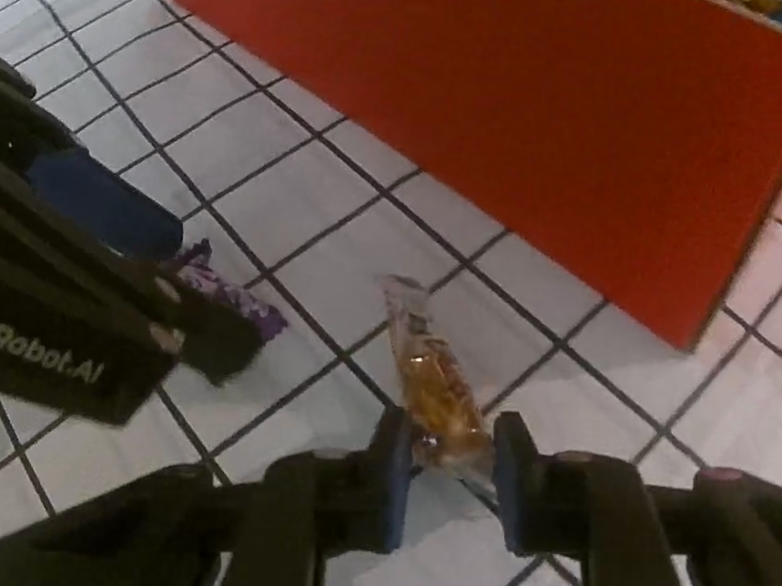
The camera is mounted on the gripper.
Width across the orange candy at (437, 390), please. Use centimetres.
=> 1.4 cm
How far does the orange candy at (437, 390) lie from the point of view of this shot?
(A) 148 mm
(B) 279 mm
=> (A) 148 mm
